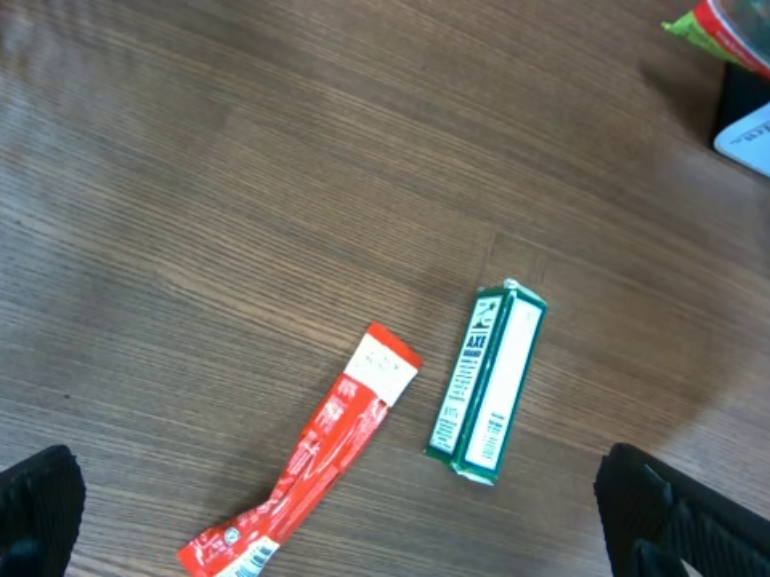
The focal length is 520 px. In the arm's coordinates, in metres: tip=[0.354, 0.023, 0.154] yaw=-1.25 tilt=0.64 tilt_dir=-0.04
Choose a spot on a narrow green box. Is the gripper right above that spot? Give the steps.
Narrow green box: at (472, 431)
Going straight down, the gripper lands at: (251, 403)
Error right in the image ≈ 0.103 m
Error up in the image ≈ -0.012 m
Image right, in the arm's axes = (cos(yaw), sin(yaw)) = (cos(-1.25), sin(-1.25)) = (0.315, -0.949)
Image up, in the arm's axes = (-sin(yaw), cos(yaw)) = (0.949, 0.315)
Move = error right * image right + error up * image up = 0.103 * (0.315, -0.949) + (-0.012) * (0.949, 0.315) = (0.021, -0.102) m
New position = tip + move = (0.354, 0.023) + (0.021, -0.102) = (0.375, -0.079) m
Length of the move = sqrt(0.021^2 + (-0.102)^2) = 0.104 m
Lined up (within 0.02 m)? 0.104 >= 0.02, so no
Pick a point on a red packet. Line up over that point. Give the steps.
Red packet: at (233, 550)
Going straight down, the gripper lands at: (251, 403)
Error right in the image ≈ -0.007 m
Error up in the image ≈ -0.066 m
Image right, in the arm's axes = (cos(yaw), sin(yaw)) = (cos(-1.25), sin(-1.25)) = (0.315, -0.949)
Image up, in the arm's axes = (-sin(yaw), cos(yaw)) = (0.949, 0.315)
Move = error right * image right + error up * image up = -0.007 * (0.315, -0.949) + (-0.066) * (0.949, 0.315) = (-0.065, -0.014) m
New position = tip + move = (0.354, 0.023) + (-0.065, -0.014) = (0.289, 0.009) m
Length of the move = sqrt((-0.065)^2 + (-0.014)^2) = 0.066 m
Lined up already (within 0.02 m)? 0.066 >= 0.02, so no
